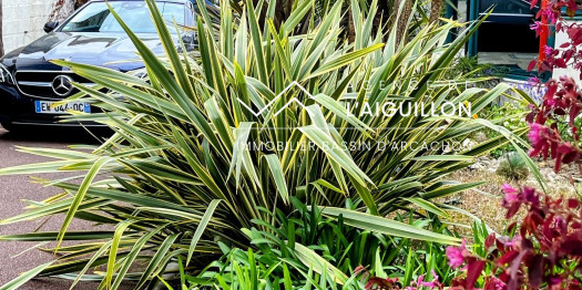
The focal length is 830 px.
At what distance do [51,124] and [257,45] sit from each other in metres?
4.26

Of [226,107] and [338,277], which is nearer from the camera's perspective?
[338,277]

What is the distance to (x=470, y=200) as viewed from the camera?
559cm

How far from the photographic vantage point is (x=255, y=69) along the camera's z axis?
4.12m

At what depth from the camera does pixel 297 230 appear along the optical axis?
12.3ft

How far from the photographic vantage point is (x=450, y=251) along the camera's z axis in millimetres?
1840

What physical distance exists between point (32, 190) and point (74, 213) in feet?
9.05

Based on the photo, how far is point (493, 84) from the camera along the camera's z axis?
974 centimetres

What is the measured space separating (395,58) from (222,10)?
1.09 metres

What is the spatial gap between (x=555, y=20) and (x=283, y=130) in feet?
4.35

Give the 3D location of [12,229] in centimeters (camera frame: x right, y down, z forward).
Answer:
(-170, 52, 529)

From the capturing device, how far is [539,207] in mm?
1688

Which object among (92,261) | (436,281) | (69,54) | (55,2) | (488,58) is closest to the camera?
(436,281)

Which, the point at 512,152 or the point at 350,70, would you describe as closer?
the point at 350,70

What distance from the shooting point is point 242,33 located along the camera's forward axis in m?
4.42

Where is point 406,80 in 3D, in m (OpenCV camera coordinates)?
(0.57, -0.32, 4.08)

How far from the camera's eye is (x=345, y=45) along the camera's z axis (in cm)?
432

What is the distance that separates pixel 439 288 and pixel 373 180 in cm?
161

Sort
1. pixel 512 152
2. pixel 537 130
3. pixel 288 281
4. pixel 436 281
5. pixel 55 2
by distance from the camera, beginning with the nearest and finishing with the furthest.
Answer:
pixel 537 130 < pixel 436 281 < pixel 288 281 < pixel 512 152 < pixel 55 2

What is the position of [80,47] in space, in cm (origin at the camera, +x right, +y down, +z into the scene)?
(-204, -96, 824)

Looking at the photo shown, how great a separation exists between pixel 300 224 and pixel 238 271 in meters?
0.61

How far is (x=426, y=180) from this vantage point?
4.22 meters
